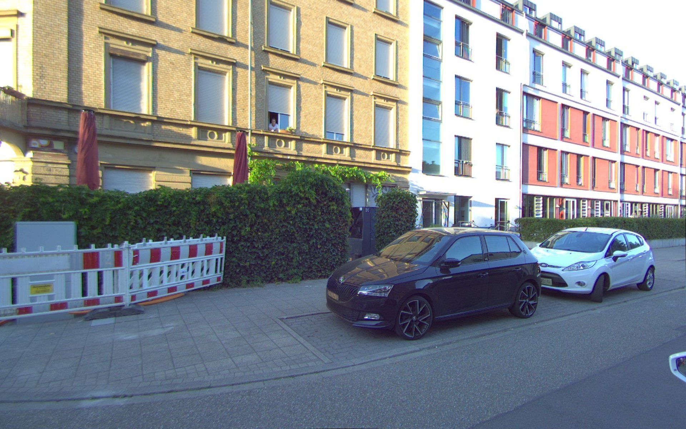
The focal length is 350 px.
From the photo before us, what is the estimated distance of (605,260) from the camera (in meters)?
7.51

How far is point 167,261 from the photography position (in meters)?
6.50

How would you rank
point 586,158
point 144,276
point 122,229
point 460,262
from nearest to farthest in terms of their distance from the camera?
point 460,262 → point 144,276 → point 122,229 → point 586,158

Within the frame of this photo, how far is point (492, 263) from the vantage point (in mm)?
5590

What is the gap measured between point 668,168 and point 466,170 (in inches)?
1310

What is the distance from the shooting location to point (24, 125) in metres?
11.1

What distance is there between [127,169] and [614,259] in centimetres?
1518

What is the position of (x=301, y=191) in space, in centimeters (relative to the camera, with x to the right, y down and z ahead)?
(-107, -60, 859)

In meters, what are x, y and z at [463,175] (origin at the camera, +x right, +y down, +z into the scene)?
(7.34, -2.50, 21.87)

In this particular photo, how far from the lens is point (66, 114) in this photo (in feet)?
39.0

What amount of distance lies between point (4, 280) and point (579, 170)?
34.9 m

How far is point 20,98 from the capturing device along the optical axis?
11.2m

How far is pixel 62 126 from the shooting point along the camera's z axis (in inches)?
456

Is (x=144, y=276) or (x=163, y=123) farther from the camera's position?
(x=163, y=123)

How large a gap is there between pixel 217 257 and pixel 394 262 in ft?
14.1

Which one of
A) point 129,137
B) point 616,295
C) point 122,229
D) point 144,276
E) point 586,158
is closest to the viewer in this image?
point 144,276

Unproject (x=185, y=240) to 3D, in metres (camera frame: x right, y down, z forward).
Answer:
(-3.10, 0.43, 6.84)

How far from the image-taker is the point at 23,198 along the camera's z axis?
6018 mm

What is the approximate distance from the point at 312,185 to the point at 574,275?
6048 mm

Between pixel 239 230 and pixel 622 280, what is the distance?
29.0 ft

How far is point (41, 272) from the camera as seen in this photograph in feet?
17.1

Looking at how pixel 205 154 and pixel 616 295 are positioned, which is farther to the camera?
pixel 205 154

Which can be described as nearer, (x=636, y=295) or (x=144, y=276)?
(x=144, y=276)
